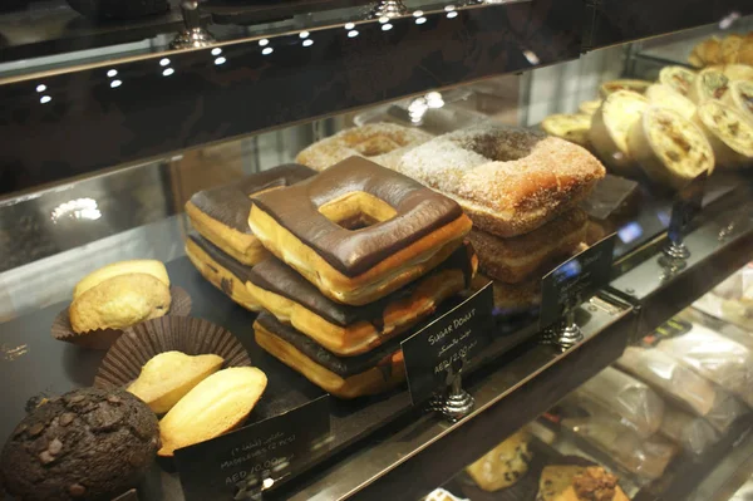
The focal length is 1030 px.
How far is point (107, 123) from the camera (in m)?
0.421
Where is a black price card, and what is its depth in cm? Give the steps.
Pixel: (447, 344)
Edge pixels: (408, 387), (492, 291)
Size in pixels = √((492 − 408)² + (387 − 291)²) = 128 px
Physical size ≈ 6.6 cm
Distance = focal length × physical size / size in pixels = 1030 × 6.6 / 128 = 53.1 cm
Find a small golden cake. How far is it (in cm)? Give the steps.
Pixel: (212, 408)
Edge pixels: (157, 452), (264, 373)
Size in pixels = √((264 − 157)² + (452 − 373)²) = 133 px
Physical size ≈ 6.5 cm
Distance = focal length × physical size / size in pixels = 1030 × 6.5 / 133 = 50.3 cm
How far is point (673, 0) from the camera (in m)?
0.636
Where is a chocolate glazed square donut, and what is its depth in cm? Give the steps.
Pixel: (359, 230)
Edge pixels: (249, 222), (467, 232)
Size in pixels = √((467 − 249)² + (232 − 222)²) = 218 px
Physical size ≈ 11.4 cm
Distance = focal length × physical size / size in pixels = 1030 × 11.4 / 218 = 53.9 cm
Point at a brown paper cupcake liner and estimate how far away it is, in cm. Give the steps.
Pixel: (163, 342)
Edge pixels: (102, 360), (234, 335)
Size in pixels = √((234 − 102)² + (360 − 335)²) = 134 px
Physical size ≈ 7.3 cm
Distance = focal length × physical size / size in pixels = 1030 × 7.3 / 134 = 56.1 cm
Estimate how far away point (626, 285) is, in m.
0.675
